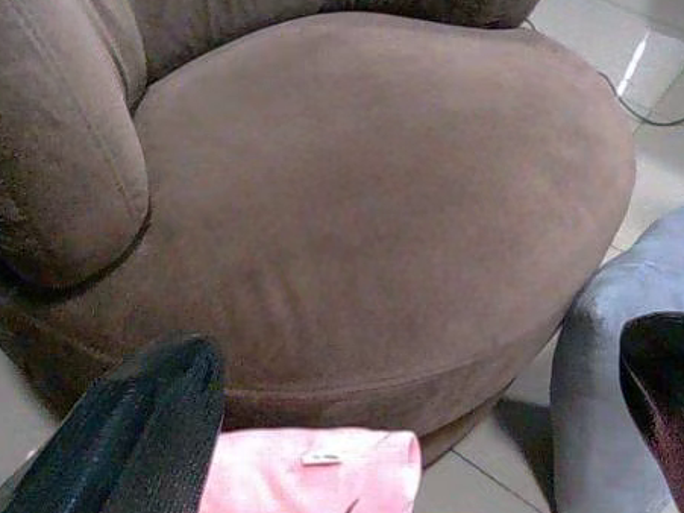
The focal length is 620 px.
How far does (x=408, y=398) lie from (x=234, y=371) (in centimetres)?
14.4

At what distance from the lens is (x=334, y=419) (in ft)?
1.61

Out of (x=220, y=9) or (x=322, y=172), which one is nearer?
(x=322, y=172)

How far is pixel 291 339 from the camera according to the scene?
48.0cm

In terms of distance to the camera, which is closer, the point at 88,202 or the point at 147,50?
the point at 88,202

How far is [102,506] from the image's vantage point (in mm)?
62

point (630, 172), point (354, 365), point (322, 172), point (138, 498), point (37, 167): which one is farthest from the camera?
point (630, 172)

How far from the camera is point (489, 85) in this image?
0.70m

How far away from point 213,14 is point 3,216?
41.8 centimetres

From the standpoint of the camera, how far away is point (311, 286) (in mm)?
499

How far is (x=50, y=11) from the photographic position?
42.0 cm

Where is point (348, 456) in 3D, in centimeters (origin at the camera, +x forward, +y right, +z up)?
(44.6, 0.4, -14.5)

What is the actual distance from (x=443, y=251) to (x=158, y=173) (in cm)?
27.4

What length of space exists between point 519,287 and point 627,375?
0.45 metres

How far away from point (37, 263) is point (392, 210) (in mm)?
283

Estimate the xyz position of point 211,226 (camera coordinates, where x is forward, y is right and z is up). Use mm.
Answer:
(536, -112, 25)

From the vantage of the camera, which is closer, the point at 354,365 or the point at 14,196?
the point at 14,196

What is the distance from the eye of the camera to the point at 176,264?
0.51m

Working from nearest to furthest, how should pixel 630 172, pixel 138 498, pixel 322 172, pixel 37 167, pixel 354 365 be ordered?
pixel 138 498
pixel 37 167
pixel 354 365
pixel 322 172
pixel 630 172

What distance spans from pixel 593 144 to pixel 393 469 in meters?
0.43

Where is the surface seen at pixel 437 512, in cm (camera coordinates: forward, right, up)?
(76.2, 11.9, -32.1)

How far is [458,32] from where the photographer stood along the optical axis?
2.762 feet

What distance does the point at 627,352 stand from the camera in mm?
98
